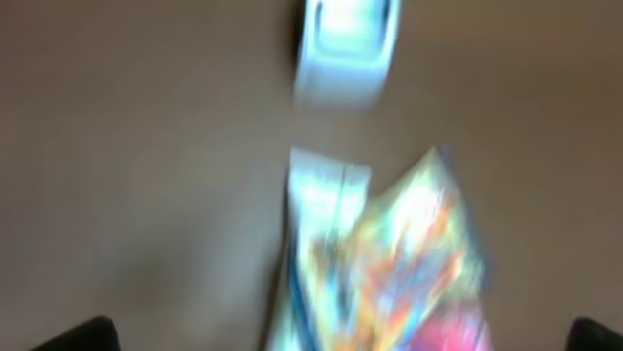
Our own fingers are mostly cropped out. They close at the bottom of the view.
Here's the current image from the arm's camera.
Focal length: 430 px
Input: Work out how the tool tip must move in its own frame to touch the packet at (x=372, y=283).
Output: right: 0.032 metres, down: 0.152 metres, forward: 0.215 metres
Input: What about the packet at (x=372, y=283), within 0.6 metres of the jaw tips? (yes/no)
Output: yes
